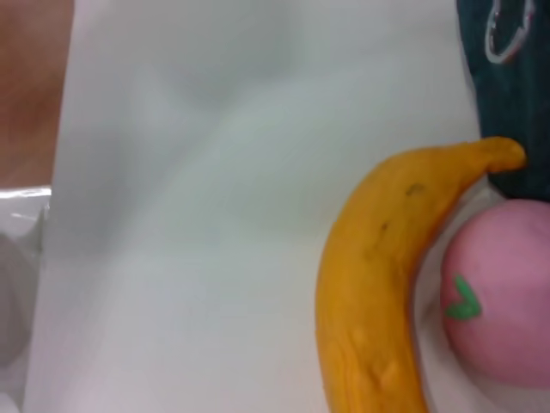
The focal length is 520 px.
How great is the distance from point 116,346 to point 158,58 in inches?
5.19

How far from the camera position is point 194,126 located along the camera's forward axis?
0.771ft

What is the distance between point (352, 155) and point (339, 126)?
0.015m

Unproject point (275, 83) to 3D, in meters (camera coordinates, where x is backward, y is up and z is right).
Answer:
(-0.237, 0.056, -0.003)

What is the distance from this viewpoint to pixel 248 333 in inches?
8.03

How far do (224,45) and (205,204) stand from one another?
78 millimetres

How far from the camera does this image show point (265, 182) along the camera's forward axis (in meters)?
0.222

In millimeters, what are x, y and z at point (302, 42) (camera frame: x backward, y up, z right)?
(-242, 76, 10)

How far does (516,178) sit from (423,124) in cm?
4.7

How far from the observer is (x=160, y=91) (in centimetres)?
24.3

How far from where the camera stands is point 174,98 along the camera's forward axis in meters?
0.240

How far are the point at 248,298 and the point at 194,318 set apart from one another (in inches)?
0.91

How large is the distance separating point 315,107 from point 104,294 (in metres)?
0.121

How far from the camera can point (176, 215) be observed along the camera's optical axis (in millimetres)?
223

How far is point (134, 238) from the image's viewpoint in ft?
0.730

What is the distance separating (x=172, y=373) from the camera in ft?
0.668

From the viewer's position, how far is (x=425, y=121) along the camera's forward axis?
219 millimetres

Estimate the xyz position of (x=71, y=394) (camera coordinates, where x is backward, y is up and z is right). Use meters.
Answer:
(-0.207, -0.074, -0.082)
